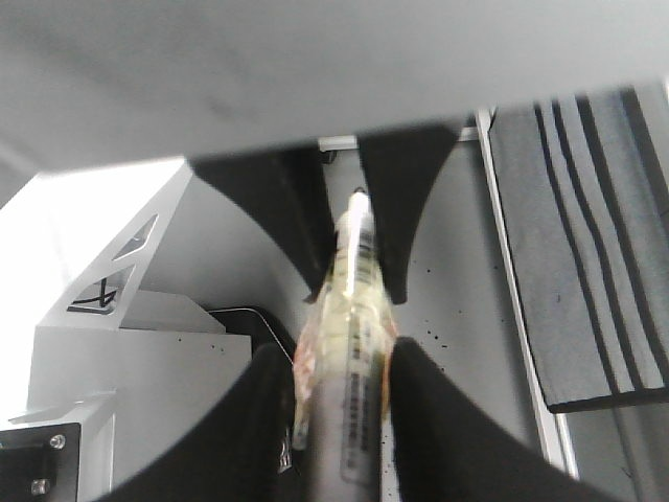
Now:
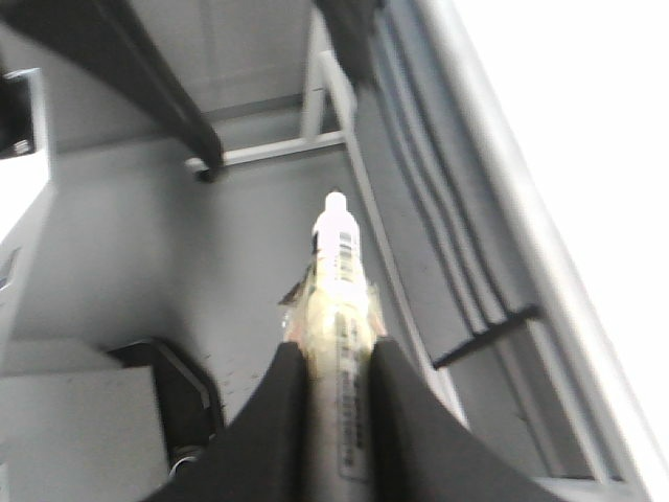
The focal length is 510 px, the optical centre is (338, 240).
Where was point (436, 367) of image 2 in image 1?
[552, 410]
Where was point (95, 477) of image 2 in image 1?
hidden
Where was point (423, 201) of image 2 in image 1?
[575, 226]
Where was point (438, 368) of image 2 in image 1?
[555, 412]
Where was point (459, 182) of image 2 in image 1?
[630, 215]
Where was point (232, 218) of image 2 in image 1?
[346, 202]
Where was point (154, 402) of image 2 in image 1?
hidden
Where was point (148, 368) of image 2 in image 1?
[247, 337]
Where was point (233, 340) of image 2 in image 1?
hidden
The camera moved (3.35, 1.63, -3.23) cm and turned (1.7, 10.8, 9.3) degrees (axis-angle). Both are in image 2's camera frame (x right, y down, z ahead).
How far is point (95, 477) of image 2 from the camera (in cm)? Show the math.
Same point in image 1: hidden, so can't triangulate
Depth ≈ 61.5 cm
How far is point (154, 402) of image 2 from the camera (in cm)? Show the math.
Same point in image 1: hidden, so can't triangulate
Depth ≈ 85.4 cm
